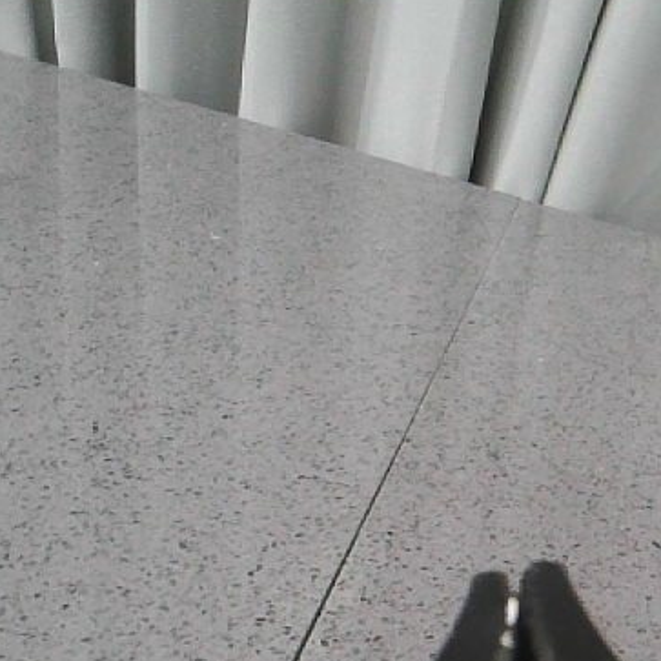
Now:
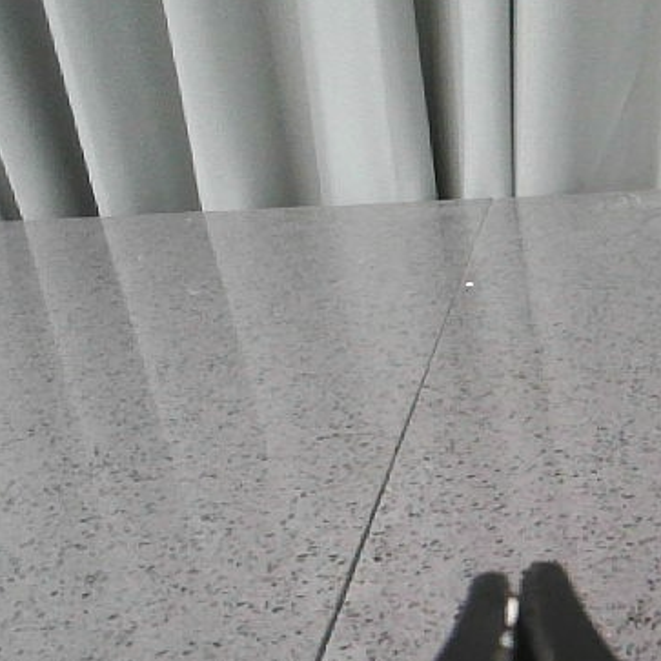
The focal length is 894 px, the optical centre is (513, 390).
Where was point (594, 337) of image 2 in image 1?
[570, 427]
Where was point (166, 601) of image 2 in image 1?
[132, 639]
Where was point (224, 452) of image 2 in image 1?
[210, 467]
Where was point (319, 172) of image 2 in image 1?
[363, 113]
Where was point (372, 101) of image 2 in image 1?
[435, 68]
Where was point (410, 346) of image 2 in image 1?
[403, 382]
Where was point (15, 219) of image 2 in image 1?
[51, 63]
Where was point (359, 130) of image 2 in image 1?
[414, 90]
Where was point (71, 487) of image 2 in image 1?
[65, 468]
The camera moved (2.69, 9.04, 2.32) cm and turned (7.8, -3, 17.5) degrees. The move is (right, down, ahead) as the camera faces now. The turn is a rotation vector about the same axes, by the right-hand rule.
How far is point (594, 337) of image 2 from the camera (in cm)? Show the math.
In image 1: (570, 427)
Lens distortion: small
Corrected for the turn = (570, 427) rotated by (-7.8, 3, -17.5) degrees = (645, 522)
Parallax in y = 522 - 337 = 185 px
Pixels from centre = 522 - 390 = 132 px
Depth = (focal length * move down - pixels from centre * move ahead) / parallax = (894 * 9.04 - 132 * 2.32) / 185 = (8081.76 - 306.24) / 185 = 7775.52 / 185 = 42.0 cm
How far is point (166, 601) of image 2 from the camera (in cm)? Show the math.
In image 1: (132, 639)
Lens distortion: small
Corrected for the turn = (132, 639) rotated by (-7.8, 3, -17.5) degrees = (280, 871)
Parallax in y = 871 - 601 = 270 px
Pixels from centre = 871 - 390 = 481 px
Depth = (focal length * move down - pixels from centre * move ahead) / parallax = (894 * 9.04 - 481 * 2.32) / 270 = (8081.76 - 1115.92) / 270 = 6965.84 / 270 = 25.8 cm
